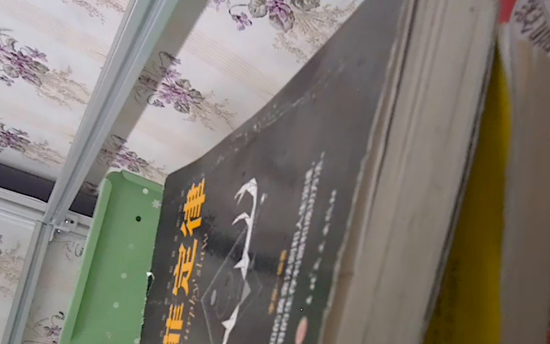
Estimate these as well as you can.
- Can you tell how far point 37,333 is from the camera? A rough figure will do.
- Looking through the camera, point 37,333 is about 85 cm away.
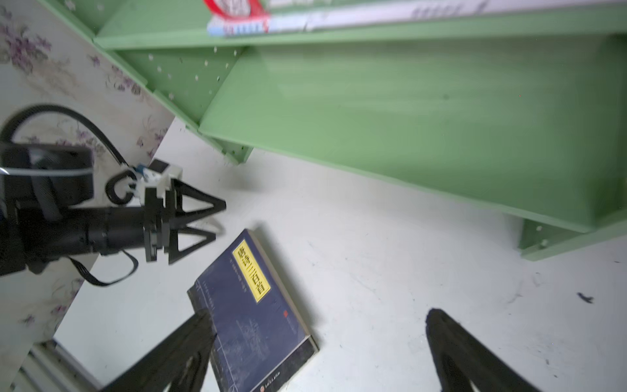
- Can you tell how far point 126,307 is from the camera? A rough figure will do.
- Looking through the camera, point 126,307 is about 44 cm away.
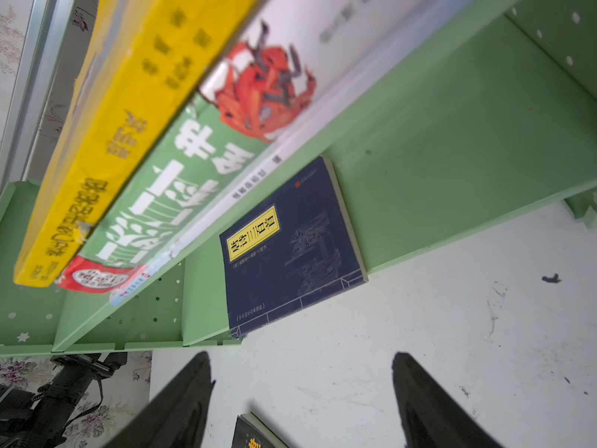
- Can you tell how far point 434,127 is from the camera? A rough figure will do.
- Looking through the camera, point 434,127 is about 21 cm away.
